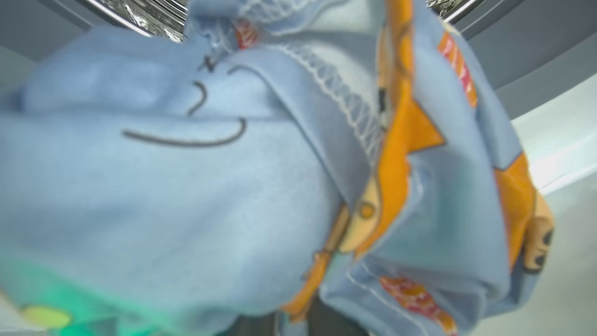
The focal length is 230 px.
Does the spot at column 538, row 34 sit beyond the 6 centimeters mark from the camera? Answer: Yes
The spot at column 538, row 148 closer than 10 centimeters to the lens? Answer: No
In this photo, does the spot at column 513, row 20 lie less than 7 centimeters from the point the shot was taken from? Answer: No
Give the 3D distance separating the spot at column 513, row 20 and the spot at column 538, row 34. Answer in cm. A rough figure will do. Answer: 2
